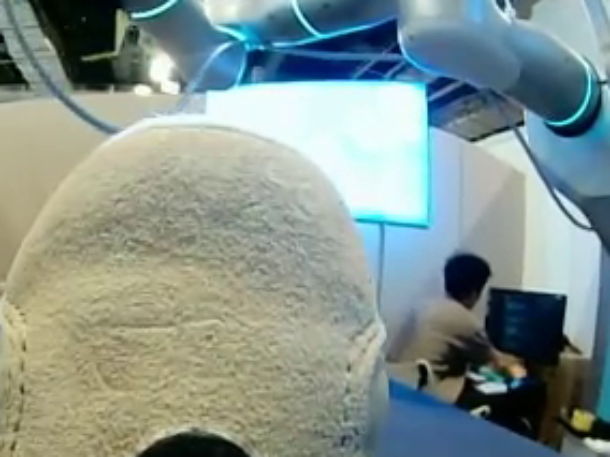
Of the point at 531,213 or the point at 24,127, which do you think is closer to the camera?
the point at 24,127

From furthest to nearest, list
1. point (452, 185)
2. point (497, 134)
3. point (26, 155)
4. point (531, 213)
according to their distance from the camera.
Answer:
point (497, 134) → point (531, 213) → point (452, 185) → point (26, 155)

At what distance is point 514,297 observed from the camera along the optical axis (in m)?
2.396

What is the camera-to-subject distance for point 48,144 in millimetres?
2242

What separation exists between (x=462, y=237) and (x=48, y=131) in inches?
95.79

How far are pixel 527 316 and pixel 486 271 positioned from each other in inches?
21.58

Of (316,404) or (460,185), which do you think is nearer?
(316,404)

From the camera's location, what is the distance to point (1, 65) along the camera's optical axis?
13.988 ft

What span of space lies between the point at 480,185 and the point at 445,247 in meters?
0.629

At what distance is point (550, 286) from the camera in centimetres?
280.5

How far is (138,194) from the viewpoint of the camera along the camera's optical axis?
0.172ft

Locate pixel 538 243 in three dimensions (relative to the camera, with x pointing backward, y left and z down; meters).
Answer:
(-2.958, -1.679, -0.003)

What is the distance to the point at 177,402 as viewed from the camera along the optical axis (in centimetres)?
4.7

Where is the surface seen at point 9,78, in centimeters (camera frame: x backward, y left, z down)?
(-435.4, 321.5, -200.4)

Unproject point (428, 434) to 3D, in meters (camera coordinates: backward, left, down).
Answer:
(-0.334, -0.108, 0.156)

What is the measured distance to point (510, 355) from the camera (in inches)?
94.78

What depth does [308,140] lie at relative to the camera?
2.023 m

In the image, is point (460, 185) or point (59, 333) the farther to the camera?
point (460, 185)

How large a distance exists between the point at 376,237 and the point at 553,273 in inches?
63.40

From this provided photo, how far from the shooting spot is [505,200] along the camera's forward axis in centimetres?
292.7

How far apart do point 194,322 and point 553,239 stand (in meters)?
3.305

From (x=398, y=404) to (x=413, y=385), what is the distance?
1.516m

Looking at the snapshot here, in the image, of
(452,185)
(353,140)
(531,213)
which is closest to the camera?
(353,140)
